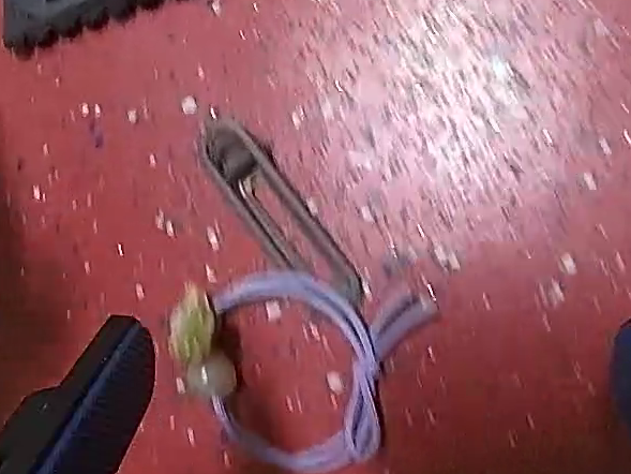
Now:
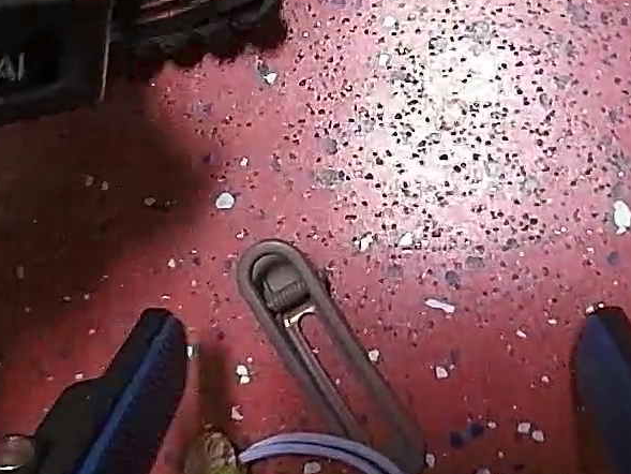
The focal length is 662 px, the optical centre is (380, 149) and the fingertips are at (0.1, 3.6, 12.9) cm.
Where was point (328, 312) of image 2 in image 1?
[272, 175]
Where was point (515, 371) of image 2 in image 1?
[431, 208]
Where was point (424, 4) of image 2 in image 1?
out of view
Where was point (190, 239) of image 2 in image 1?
[164, 139]
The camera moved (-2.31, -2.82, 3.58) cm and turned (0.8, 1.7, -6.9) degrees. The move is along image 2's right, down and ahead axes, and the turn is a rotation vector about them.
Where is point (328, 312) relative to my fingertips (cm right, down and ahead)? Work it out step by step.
Match in image 1: (272, 175)
Lens distortion: small
Without the rotation = (272, 175) rotated by (-0.8, -1.7, 6.9) degrees = (249, 170)
Disparity in y = 170 - 312 = -142 px
Pixels from centre = 170 - 149 = 21 px
Depth = (focal length * move down - pixels from centre * move ahead) / disparity = (662 * (-2.82) - 21 * 3.58) / (-142) = (-1866.84 - 75.18) / (-142) = -1942.02 / (-142) = 13.7 cm
Right of the camera = (x - centre x) * depth / focal length = (328 - 380) * 13.7 / 662 = -1.1 cm
Down from the camera = (y - centre y) * depth / focal length = (312 - 149) * 13.7 / 662 = 3.4 cm
Offset = (right, down, depth) - fingertips = (-1.1, 3.4, 13.7) - (0.1, 3.6, 12.9) = (-1.2, -0.2, 0.8) cm
Between the fingers? maybe
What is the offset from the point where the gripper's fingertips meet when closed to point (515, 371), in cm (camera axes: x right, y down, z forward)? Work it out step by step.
Match in image 1: (431, 208)
Lens distortion: too large to triangulate
Depth ≈ 12.8 cm
Right of the camera ≈ 2.8 cm
Down from the camera ≈ 4.5 cm
Offset = (right, down, depth) - fingertips = (2.8, 4.5, 12.8) - (0.1, 3.6, 12.9) = (2.7, 0.9, -0.1) cm
Between the fingers? maybe
